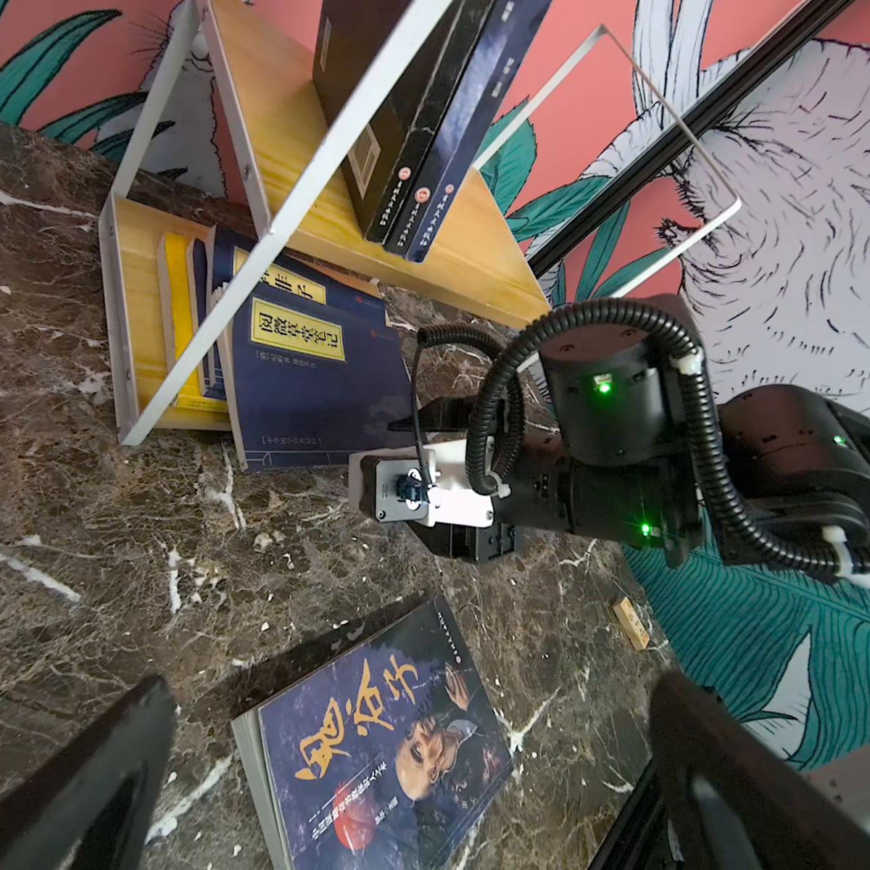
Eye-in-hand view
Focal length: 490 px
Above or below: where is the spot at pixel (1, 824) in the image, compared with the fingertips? below
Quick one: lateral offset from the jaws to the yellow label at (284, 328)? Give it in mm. 92 millimeters to the left
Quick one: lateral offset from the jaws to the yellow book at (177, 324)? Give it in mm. 163 millimeters to the left
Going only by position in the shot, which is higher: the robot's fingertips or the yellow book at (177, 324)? the yellow book at (177, 324)
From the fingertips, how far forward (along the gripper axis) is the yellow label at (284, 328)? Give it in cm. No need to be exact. 32 centimeters
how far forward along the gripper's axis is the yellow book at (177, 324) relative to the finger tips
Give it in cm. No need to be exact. 29 centimeters
